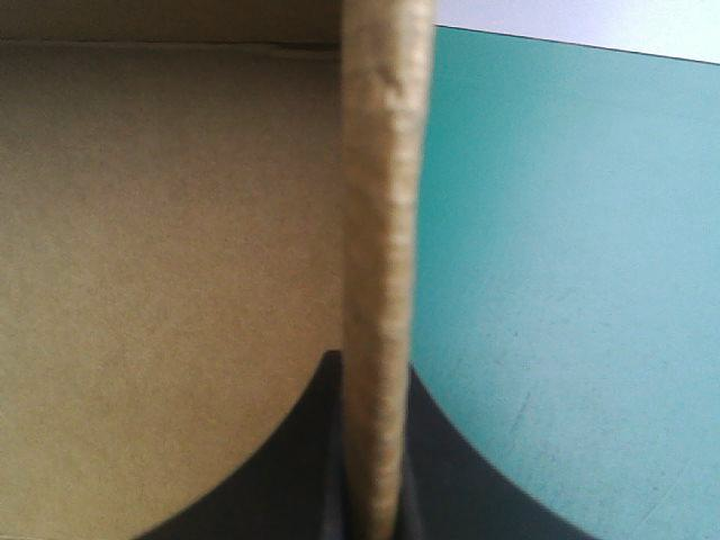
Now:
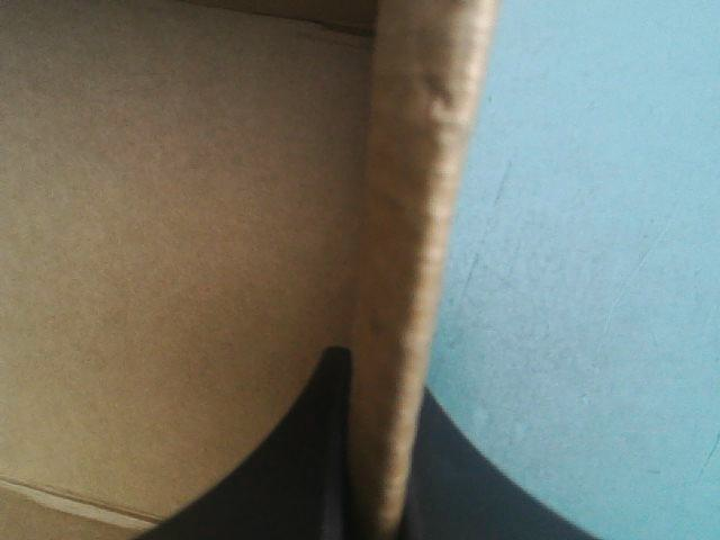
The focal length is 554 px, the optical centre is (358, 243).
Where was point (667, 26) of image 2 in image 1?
[662, 297]
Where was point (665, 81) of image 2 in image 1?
[658, 344]
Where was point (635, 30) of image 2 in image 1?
[631, 298]
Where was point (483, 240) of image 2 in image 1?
hidden
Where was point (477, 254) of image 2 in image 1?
hidden
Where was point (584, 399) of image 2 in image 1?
out of view
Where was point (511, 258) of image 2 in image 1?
hidden
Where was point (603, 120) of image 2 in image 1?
[600, 371]
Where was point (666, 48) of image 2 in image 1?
[660, 316]
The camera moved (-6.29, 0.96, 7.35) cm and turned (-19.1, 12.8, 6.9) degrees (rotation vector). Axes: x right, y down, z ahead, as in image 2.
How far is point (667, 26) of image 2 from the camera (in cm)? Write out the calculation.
Same point in image 1: (662, 297)
Lens distortion: small
Corrected for the turn = (662, 297) rotated by (19.1, -12.8, -6.9) degrees = (516, 85)
Disparity in x = 516 − 667 = -151 px
Pixels from centre = 516 − 358 = 158 px
Depth = (focal length × move right − pixels from centre × move ahead) ÷ disparity = (554 × (-6.29) − 158 × 7.35) ÷ (-151) = (-3484.66 − 1161.3) ÷ (-151) = -4645.96 ÷ (-151) = 30.8 cm
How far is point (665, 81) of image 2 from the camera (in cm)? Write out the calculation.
Same point in image 1: (658, 344)
Lens distortion: small
Corrected for the turn = (658, 344) rotated by (19.1, -12.8, -6.9) degrees = (512, 130)
Disparity in x = 512 − 665 = -153 px
Pixels from centre = 512 − 358 = 154 px
Depth = (focal length × move right − pixels from centre × move ahead) ÷ disparity = (554 × (-6.29) − 154 × 7.35) ÷ (-153) = (-3484.66 − 1131.9) ÷ (-153) = -4616.56 ÷ (-153) = 30.2 cm
